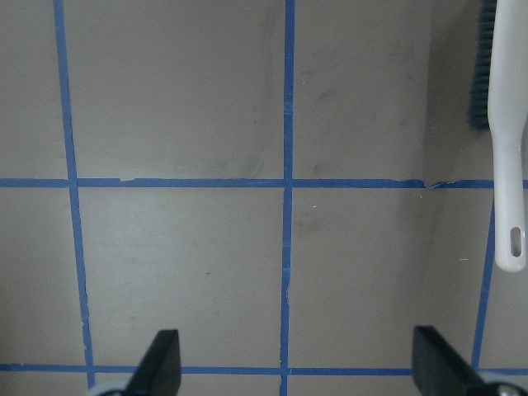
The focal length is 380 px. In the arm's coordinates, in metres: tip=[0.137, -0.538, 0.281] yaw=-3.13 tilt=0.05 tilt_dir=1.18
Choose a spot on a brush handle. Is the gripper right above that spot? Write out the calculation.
Brush handle: at (510, 245)
Going straight down, the gripper lands at: (281, 214)
Error right in the picture ≈ 0.213 m
Error up in the picture ≈ -0.017 m
Picture right, in the arm's axes = (cos(yaw), sin(yaw)) = (cos(-3.13), sin(-3.13)) = (-1.000, -0.012)
Picture up, in the arm's axes = (-sin(yaw), cos(yaw)) = (0.012, -1.000)
Move = error right × picture right + error up × picture up = 0.213 × (-1.000, -0.012) + (-0.017) × (0.012, -1.000) = (-0.213, 0.014) m
Target = tip + move = (0.137, -0.538) + (-0.213, 0.014) = (-0.076, -0.524) m
Distance to move = √((-0.213)² + 0.014²) = 0.213 m
Lined up (within 0.02 m)? 0.213 ≥ 0.02, so no
